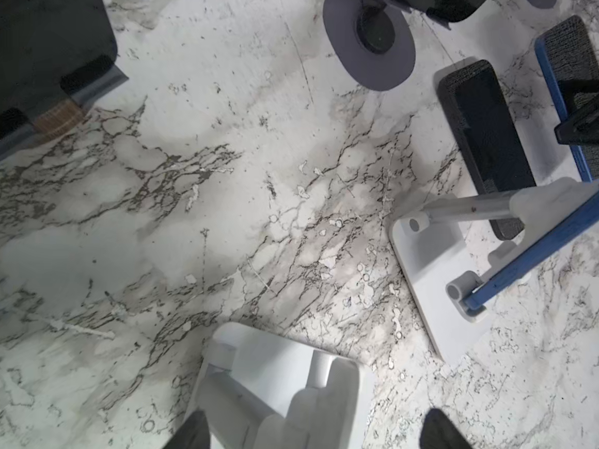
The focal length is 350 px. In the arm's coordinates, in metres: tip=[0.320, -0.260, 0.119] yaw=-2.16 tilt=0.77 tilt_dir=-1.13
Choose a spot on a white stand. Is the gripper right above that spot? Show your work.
White stand: at (439, 266)
Going straight down, the gripper lands at: (311, 432)
Gap right in the picture ≈ 0.160 m
Gap up in the picture ≈ 0.055 m
Picture right, in the arm's axes = (cos(yaw), sin(yaw)) = (cos(-2.16), sin(-2.16)) = (-0.556, -0.831)
Picture up, in the arm's axes = (-sin(yaw), cos(yaw)) = (0.831, -0.556)
Move = gap right × picture right + gap up × picture up = 0.160 × (-0.556, -0.831) + 0.055 × (0.831, -0.556) = (-0.043, -0.164) m
Target = tip + move = (0.320, -0.260) + (-0.043, -0.164) = (0.277, -0.424) m
Length of the move = √((-0.043)² + (-0.164)²) = 0.170 m
Lined up (within 0.02 m)? 0.170 ≥ 0.02, so no
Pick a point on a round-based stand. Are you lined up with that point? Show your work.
Round-based stand: at (367, 27)
Going straight down, the gripper lands at: (311, 432)
Gap right in the picture ≈ 0.098 m
Gap up in the picture ≈ 0.223 m
Picture right, in the arm's axes = (cos(yaw), sin(yaw)) = (cos(-2.16), sin(-2.16)) = (-0.556, -0.831)
Picture up, in the arm's axes = (-sin(yaw), cos(yaw)) = (0.831, -0.556)
Move = gap right × picture right + gap up × picture up = 0.098 × (-0.556, -0.831) + 0.223 × (0.831, -0.556) = (0.131, -0.205) m
Target = tip + move = (0.320, -0.260) + (0.131, -0.205) = (0.451, -0.465) m
Length of the move = √(0.131² + (-0.205)²) = 0.243 m
Lined up (within 0.02 m)? 0.243 ≥ 0.02, so no
